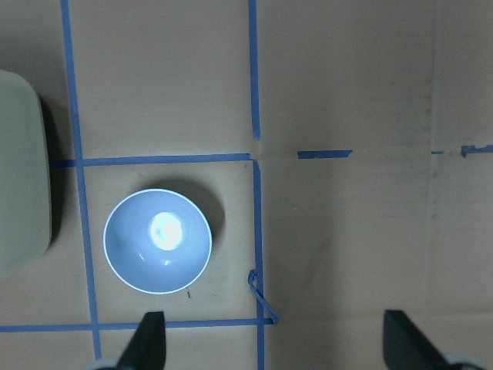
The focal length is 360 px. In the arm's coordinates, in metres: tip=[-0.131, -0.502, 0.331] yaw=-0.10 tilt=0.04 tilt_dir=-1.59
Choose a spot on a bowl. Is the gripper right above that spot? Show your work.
Bowl: pixel (156, 235)
Going straight down, the gripper lands at: (256, 194)
Error right in the picture ≈ -0.139 m
Error up in the picture ≈ -0.055 m
Picture right, in the arm's axes = (cos(yaw), sin(yaw)) = (cos(-0.10), sin(-0.10)) = (0.995, -0.100)
Picture up, in the arm's axes = (-sin(yaw), cos(yaw)) = (0.100, 0.995)
Move = error right × picture right + error up × picture up = -0.139 × (0.995, -0.100) + (-0.055) × (0.100, 0.995) = (-0.144, -0.041) m
Goal = tip + move = (-0.131, -0.502) + (-0.144, -0.041) = (-0.275, -0.543) m
Length of the move = √((-0.144)² + (-0.041)²) = 0.150 m
Lined up (within 0.02 m)? 0.150 ≥ 0.02, so no
